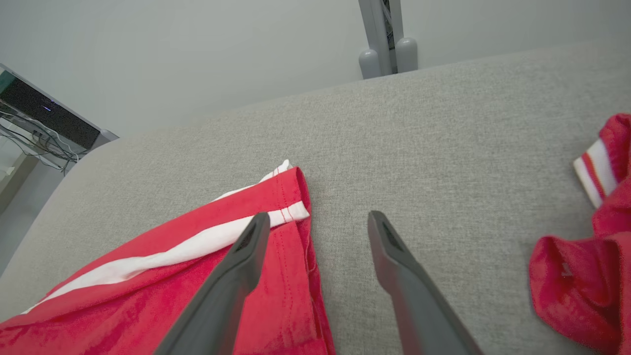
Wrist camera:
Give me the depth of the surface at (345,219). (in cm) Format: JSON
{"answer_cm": 17}
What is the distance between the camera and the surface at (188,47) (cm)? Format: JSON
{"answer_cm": 54}
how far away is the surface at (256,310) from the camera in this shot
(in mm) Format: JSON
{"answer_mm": 141}
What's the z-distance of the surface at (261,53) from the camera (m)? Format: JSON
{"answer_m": 0.52}
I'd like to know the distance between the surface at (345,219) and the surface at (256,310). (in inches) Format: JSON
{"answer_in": 3}
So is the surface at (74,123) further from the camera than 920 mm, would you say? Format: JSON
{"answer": true}
